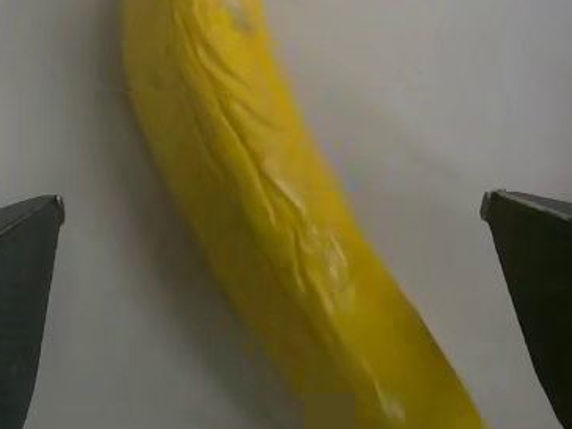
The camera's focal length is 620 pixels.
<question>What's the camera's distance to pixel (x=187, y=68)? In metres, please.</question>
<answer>0.09 m</answer>
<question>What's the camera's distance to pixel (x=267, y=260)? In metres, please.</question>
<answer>0.09 m</answer>
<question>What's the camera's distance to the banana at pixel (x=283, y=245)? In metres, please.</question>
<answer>0.09 m</answer>
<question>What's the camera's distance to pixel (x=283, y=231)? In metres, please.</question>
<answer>0.09 m</answer>
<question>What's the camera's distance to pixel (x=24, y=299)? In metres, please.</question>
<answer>0.08 m</answer>
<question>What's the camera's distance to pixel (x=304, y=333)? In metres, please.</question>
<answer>0.09 m</answer>
